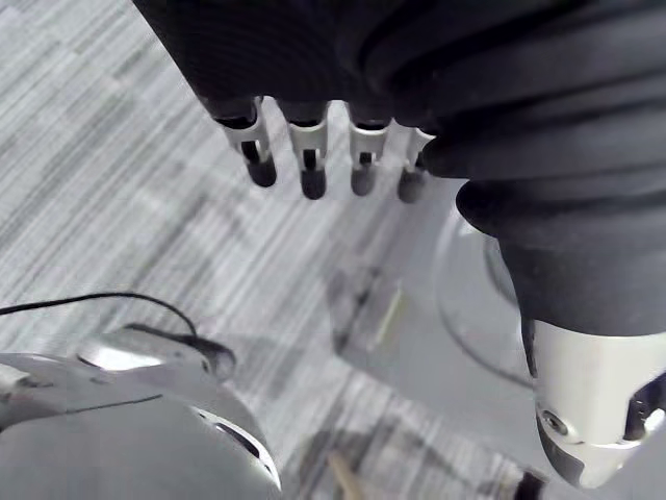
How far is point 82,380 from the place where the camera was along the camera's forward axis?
13.5 cm

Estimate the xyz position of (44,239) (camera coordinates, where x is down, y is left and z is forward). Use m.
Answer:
(-0.032, 0.505, 0.534)

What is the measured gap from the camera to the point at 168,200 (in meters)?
0.583

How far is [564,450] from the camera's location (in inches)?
3.48

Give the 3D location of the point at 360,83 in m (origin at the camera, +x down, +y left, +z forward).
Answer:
(-0.043, -0.005, 0.078)

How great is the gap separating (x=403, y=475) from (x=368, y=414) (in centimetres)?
14.7

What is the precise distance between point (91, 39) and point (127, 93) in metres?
0.140

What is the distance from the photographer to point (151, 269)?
1.834 ft

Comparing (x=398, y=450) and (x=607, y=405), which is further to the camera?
(x=398, y=450)

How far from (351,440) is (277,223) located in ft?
1.485

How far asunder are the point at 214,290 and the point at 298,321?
16.6 centimetres

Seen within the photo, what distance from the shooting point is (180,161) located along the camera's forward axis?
599 millimetres

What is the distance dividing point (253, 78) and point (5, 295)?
0.679 metres

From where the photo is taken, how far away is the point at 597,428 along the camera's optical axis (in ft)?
0.259

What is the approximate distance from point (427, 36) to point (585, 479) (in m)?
0.126

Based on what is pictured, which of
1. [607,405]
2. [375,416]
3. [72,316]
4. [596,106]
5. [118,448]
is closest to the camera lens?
[596,106]

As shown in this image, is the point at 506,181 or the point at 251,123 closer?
the point at 506,181

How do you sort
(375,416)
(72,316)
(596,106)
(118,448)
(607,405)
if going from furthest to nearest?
1. (375,416)
2. (72,316)
3. (118,448)
4. (607,405)
5. (596,106)

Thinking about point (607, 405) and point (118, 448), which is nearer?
point (607, 405)

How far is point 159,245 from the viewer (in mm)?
568

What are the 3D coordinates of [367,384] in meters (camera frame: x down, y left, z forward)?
(0.260, -0.056, 0.641)

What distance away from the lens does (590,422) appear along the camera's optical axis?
0.079 metres

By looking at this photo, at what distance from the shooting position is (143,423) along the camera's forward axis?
0.122 metres
